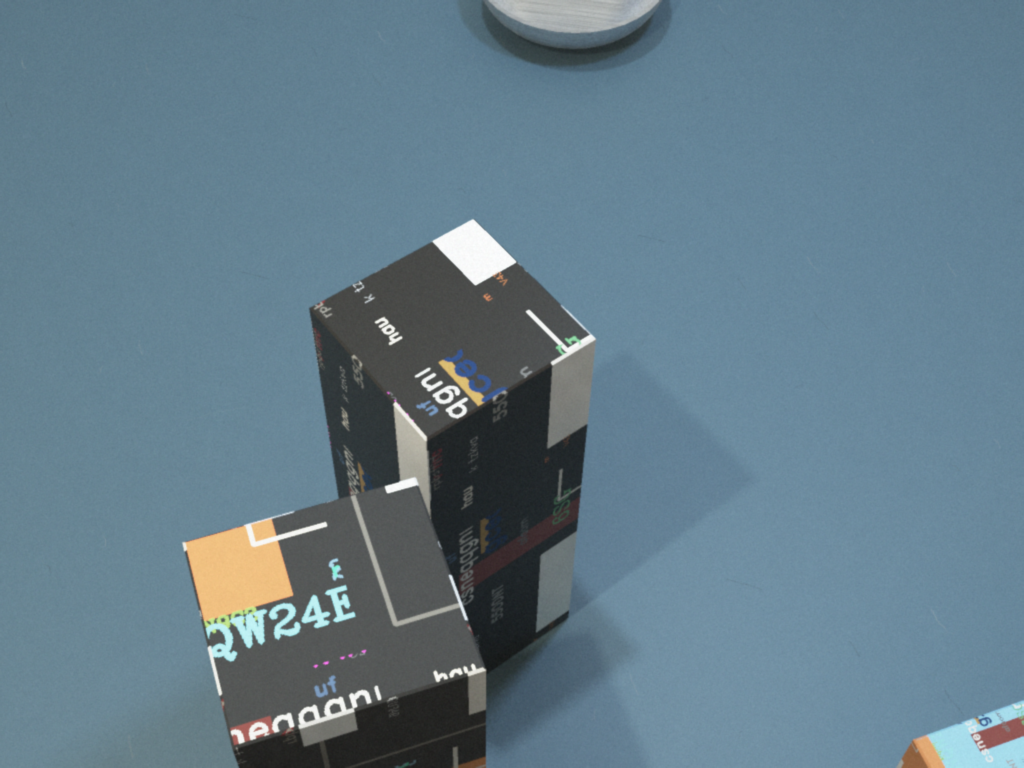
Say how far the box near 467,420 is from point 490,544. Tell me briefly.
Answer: Going straight from the box near 467,420 to point 490,544 covers 8.8cm.
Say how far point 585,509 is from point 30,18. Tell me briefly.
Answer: Going straight from point 585,509 to point 30,18 covers 48.1cm.
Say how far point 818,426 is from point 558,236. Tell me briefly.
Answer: Going straight from point 818,426 to point 558,236 covers 17.6cm.
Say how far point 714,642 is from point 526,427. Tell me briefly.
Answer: Going straight from point 714,642 to point 526,427 covers 19.2cm.
